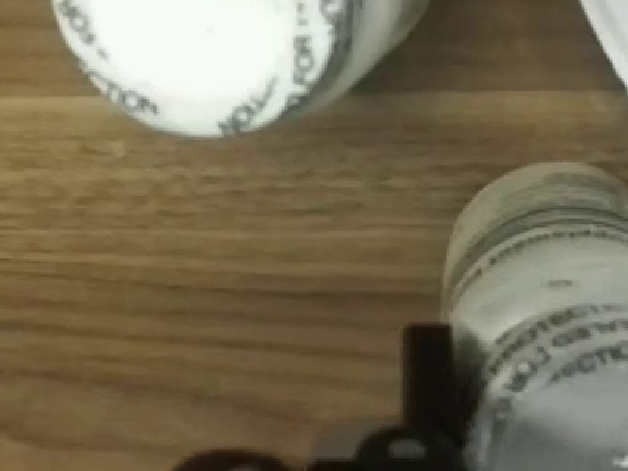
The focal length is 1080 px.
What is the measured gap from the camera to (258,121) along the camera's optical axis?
0.145 m

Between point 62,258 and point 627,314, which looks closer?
point 627,314

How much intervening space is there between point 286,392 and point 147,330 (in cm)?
3.6

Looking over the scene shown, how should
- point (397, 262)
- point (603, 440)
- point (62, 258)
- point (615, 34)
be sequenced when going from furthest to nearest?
1. point (62, 258)
2. point (397, 262)
3. point (615, 34)
4. point (603, 440)

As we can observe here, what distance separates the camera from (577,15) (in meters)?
0.210

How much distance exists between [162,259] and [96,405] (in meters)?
0.044

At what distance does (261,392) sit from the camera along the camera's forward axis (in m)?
0.255

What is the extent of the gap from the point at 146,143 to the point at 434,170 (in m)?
0.064

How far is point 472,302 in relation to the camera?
0.573ft

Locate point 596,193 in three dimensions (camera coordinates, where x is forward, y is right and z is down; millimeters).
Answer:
(204, 55, -8)

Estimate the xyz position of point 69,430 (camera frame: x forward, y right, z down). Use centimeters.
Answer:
(27.2, -6.0, 4.8)

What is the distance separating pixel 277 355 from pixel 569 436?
0.111 m

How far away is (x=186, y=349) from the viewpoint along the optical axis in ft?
0.842

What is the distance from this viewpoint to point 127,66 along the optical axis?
0.481 ft

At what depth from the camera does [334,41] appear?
140mm

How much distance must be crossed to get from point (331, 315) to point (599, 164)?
2.71 inches

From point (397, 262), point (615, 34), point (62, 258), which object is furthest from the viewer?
point (62, 258)

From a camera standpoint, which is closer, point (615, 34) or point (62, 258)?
point (615, 34)

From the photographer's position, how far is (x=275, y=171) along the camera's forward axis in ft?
0.777

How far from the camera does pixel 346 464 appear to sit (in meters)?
0.129

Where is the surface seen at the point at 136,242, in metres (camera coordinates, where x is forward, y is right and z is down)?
(0.251, -0.040, 0.002)

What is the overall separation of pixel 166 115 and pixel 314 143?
87 millimetres

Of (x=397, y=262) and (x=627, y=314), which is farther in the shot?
(x=397, y=262)
